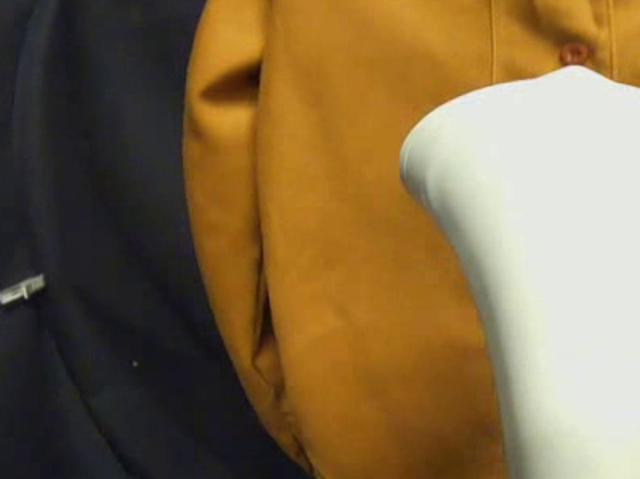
For point (254, 316) versus point (451, 372), closer to the camera is point (451, 372).
Point (344, 271) sits three hundred four millimetres from the camera.
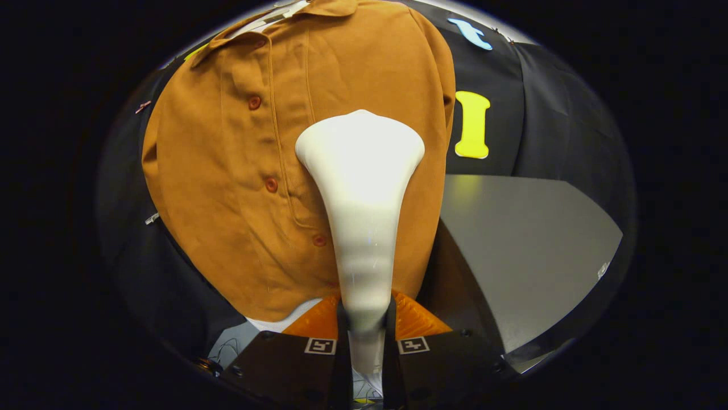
For point (239, 228) versus point (523, 187), closer to the camera is point (239, 228).
Point (489, 275) sits one hundred eighteen millimetres from the camera.
